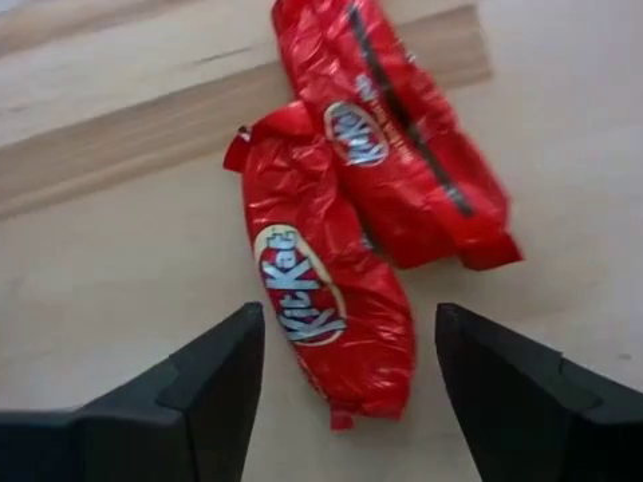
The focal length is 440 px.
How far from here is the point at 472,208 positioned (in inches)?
4.11

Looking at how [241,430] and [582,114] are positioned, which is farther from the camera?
[582,114]

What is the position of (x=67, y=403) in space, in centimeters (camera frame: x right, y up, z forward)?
(-8.1, -5.2, 13.4)

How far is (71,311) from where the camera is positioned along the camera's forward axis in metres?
0.135

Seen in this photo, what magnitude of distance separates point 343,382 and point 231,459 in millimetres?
39

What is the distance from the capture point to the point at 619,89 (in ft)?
0.384

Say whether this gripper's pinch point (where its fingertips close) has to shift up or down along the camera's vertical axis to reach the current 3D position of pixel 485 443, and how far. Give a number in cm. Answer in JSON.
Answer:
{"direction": "down", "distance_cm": 1.9}

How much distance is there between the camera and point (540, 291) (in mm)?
118

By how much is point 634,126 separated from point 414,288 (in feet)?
0.237

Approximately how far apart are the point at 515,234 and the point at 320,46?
0.241 feet

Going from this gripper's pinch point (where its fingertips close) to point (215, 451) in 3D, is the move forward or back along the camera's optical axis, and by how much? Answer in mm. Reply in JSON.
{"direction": "back", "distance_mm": 40}

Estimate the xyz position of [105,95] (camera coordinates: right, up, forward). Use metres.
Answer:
(-0.069, 0.046, 0.135)

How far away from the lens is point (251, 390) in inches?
3.55

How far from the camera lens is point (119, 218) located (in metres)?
0.134

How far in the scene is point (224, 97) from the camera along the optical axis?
13.1 cm

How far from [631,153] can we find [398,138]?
63mm

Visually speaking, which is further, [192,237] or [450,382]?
[192,237]

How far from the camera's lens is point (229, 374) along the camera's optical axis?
0.248 feet

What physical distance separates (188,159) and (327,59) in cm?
5.1

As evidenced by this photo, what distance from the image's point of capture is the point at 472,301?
12.0 centimetres

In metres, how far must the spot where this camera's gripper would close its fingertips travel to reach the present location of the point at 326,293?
0.009

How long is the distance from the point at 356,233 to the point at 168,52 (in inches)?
3.26

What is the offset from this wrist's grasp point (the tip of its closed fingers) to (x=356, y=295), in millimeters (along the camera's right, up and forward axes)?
(1, 6, 0)

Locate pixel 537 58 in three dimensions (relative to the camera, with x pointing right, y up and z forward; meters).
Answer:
(0.059, 0.050, 0.120)

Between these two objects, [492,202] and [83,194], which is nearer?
[492,202]

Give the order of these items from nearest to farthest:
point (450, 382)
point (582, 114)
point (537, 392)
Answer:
point (537, 392) < point (450, 382) < point (582, 114)

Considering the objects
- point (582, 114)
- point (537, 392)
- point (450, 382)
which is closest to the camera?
point (537, 392)
